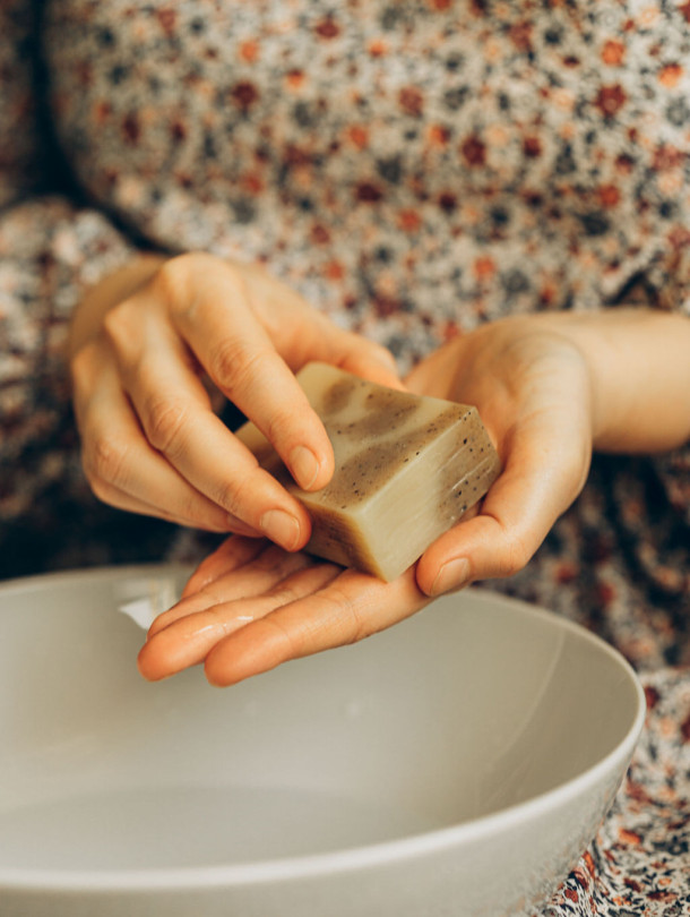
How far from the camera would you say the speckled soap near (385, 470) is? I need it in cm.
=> 34.3
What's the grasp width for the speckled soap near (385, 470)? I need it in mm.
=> 51
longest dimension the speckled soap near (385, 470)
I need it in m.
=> 0.072
